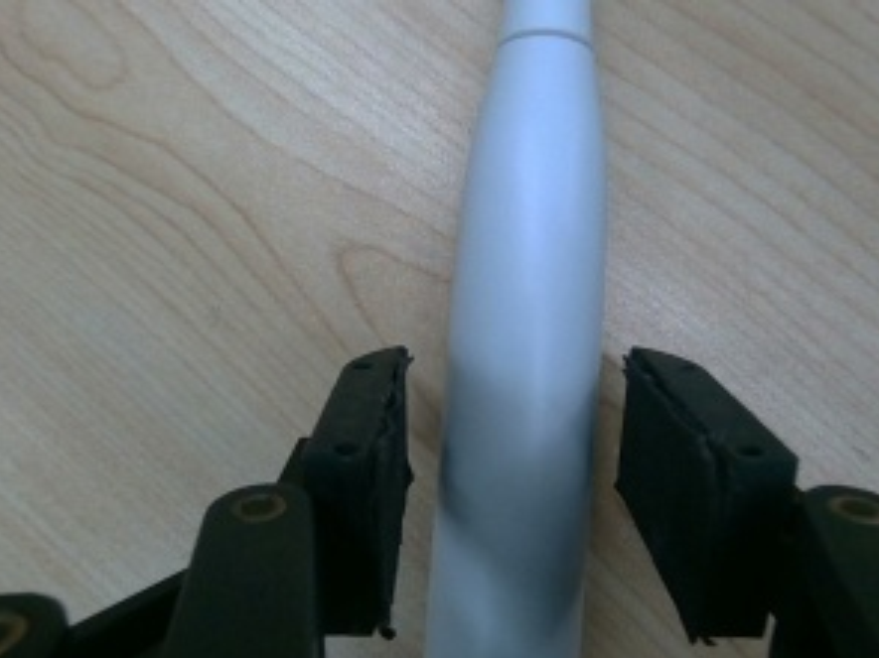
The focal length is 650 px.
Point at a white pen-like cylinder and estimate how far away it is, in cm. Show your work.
Position in the image: (525, 320)
Endpoints: (452, 353), (598, 363)
Apparent size = sqrt((598 - 452)^2 + (363 - 353)^2) = 146 px
Real size: about 2.0 cm
Distance from the camera = focal length * real size / apparent size = 650 * 2.0 / 146 = 8.9 cm
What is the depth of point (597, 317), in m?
0.090
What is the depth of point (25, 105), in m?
0.122
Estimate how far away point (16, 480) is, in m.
0.123
